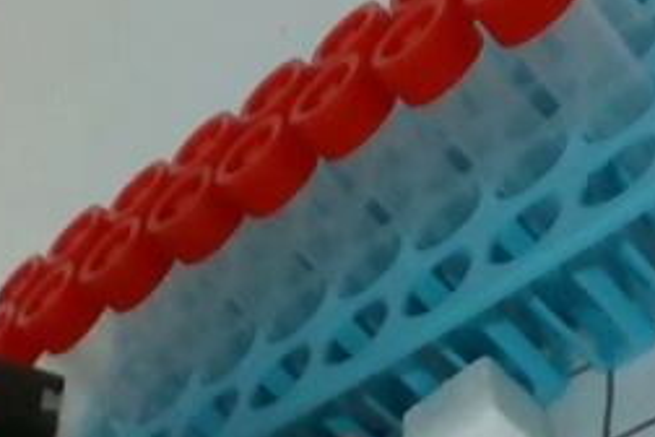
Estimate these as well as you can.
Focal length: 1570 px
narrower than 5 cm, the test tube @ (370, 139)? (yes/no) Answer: Yes.
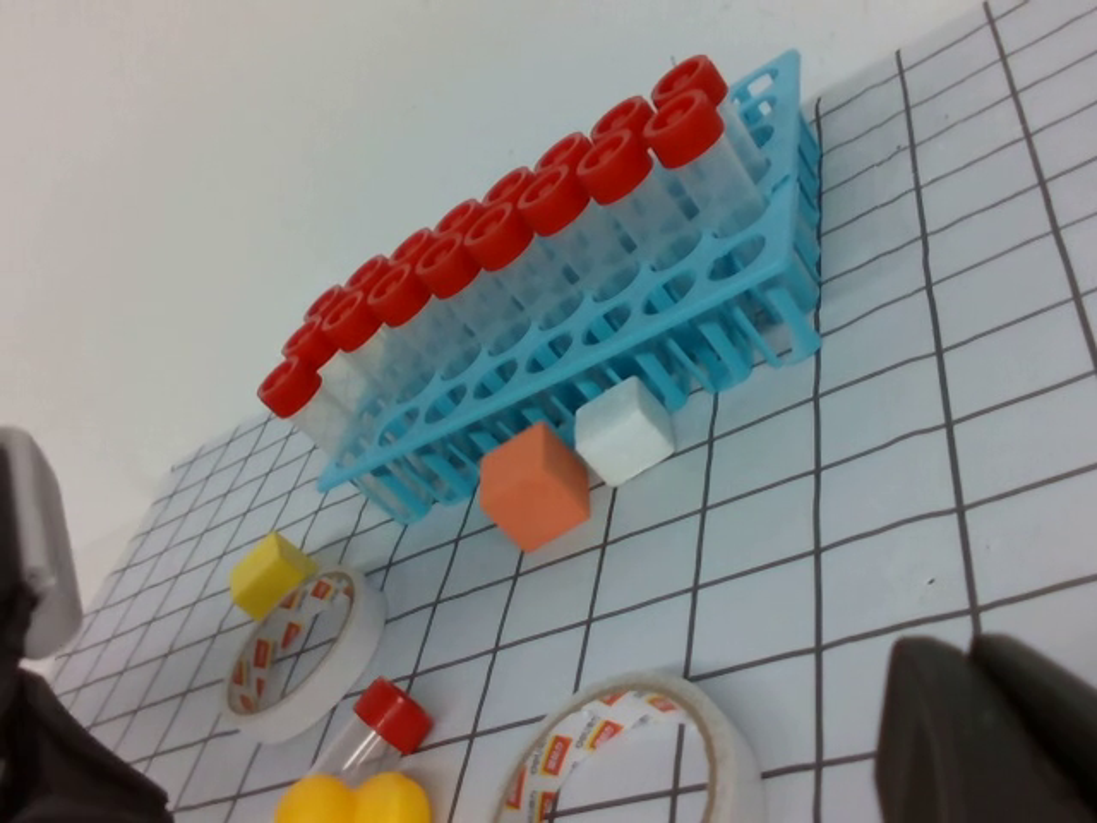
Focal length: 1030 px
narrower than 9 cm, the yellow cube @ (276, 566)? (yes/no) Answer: Yes.
